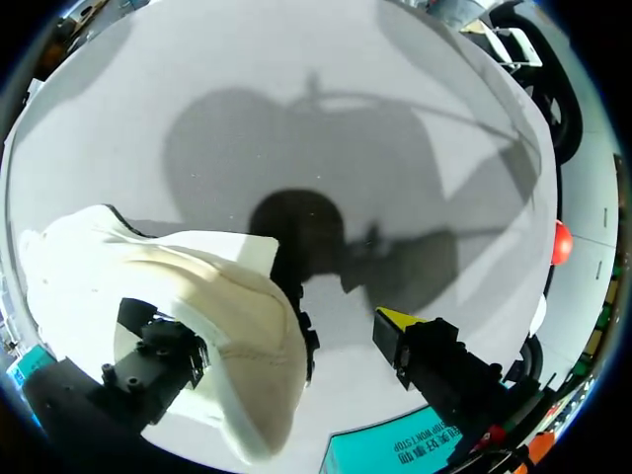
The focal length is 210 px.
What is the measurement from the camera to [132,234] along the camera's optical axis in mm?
127

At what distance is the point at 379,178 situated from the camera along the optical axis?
0.149 m

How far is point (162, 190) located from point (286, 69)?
13.3 cm

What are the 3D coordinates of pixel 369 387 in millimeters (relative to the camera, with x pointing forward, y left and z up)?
(186, -71, -176)

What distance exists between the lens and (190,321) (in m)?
0.069

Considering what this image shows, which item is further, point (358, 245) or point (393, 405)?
point (393, 405)

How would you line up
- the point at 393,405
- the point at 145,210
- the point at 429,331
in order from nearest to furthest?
1. the point at 429,331
2. the point at 145,210
3. the point at 393,405

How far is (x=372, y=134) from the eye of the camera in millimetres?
143

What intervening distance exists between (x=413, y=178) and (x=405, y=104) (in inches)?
2.70

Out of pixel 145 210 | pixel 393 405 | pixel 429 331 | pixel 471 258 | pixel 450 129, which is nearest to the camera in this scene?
pixel 429 331

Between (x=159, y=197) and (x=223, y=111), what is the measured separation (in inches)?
3.18

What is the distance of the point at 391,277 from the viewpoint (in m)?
0.164

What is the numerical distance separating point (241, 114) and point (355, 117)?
0.085m

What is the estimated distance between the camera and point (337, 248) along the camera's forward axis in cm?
15.3

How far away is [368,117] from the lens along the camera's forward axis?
0.461ft

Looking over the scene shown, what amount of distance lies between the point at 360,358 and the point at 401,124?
0.713 feet

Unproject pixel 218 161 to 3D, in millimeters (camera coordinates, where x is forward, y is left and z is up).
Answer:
(131, 62, 52)

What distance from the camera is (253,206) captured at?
14.0cm

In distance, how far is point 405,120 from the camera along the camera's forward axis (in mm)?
145

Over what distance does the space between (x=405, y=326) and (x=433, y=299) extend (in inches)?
4.86

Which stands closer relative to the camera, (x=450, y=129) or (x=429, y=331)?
(x=429, y=331)

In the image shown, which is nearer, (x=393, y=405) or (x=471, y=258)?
(x=471, y=258)

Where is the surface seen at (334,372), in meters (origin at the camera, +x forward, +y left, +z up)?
(0.173, -0.026, -0.136)
